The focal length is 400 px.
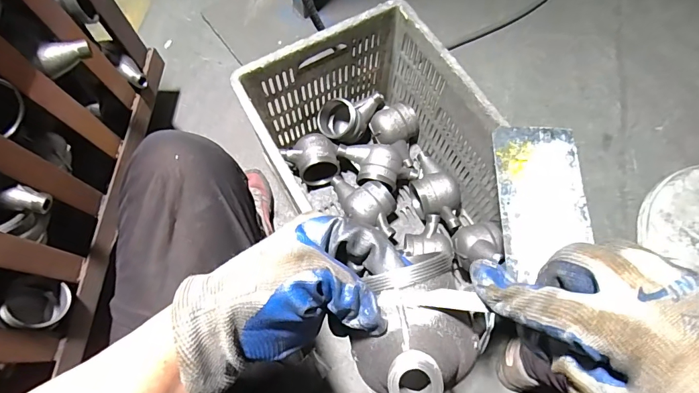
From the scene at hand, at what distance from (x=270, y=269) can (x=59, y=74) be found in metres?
0.512

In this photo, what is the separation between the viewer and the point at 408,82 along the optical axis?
75.2 cm

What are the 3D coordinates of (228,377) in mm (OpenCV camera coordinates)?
(-74, 110, 244)

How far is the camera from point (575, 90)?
89.9 cm

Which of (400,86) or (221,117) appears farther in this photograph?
(221,117)

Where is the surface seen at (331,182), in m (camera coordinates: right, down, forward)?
(-0.035, -0.028, 0.788)

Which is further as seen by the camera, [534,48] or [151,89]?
[534,48]

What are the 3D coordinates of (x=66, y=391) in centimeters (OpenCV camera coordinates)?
(-16.6, 11.4, 23.4)

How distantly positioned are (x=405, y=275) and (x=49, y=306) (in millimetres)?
623

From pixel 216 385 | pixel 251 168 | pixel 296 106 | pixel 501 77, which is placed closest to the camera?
pixel 216 385

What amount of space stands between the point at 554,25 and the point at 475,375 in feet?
2.654

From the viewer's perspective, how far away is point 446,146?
750 mm

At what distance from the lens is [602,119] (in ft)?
2.901

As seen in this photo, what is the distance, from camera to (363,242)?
249mm

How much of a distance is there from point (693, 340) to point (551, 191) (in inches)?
16.82

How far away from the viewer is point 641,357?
0.504 feet

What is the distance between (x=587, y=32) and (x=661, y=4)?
0.230 m

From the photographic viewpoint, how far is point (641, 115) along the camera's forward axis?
0.888 meters

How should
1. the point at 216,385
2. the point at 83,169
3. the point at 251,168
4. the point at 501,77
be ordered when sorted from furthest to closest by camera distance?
the point at 501,77
the point at 251,168
the point at 83,169
the point at 216,385

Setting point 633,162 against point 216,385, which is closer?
point 216,385

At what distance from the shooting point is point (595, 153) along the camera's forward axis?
0.865m

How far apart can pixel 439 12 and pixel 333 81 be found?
0.420 m

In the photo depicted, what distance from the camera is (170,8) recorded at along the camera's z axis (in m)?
0.942
